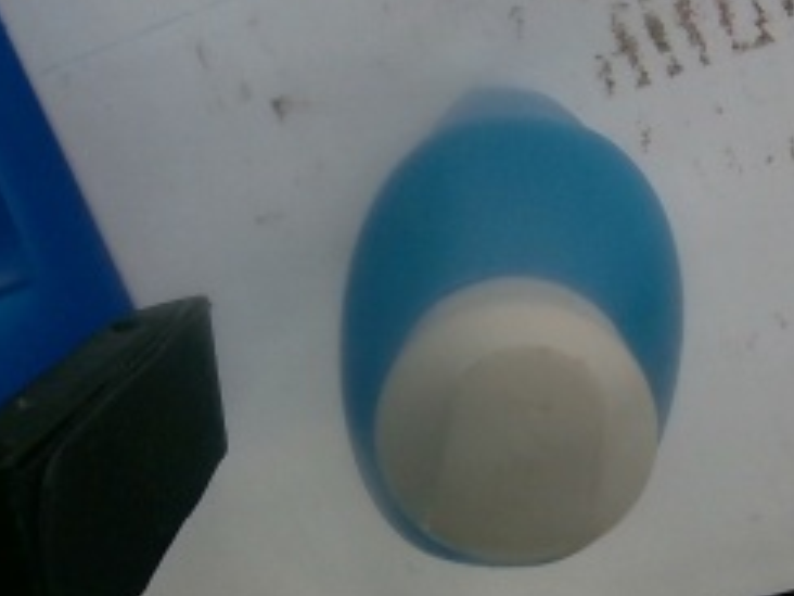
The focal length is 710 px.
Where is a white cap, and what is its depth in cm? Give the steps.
Location: (519, 418)
Edge pixels: (418, 328), (611, 522)
Size in the image = √((611 - 418)² + (522 - 328)²) = 274 px
Physical size ≈ 3.2 cm
Depth = focal length × physical size / size in the image = 710 × 3.2 / 274 = 8.3 cm
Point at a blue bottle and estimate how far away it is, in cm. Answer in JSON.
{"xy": [512, 301], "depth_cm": 8.2}
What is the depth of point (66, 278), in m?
0.24
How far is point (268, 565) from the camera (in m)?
0.31
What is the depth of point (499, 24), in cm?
24.6
